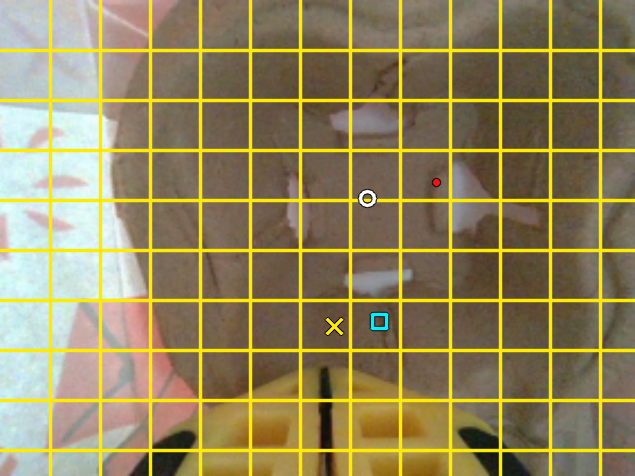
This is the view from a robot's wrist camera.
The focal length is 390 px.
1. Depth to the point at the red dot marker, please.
11.7 cm
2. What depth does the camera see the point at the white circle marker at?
11.7 cm
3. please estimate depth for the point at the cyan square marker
12.0 cm
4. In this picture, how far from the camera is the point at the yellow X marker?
11.9 cm
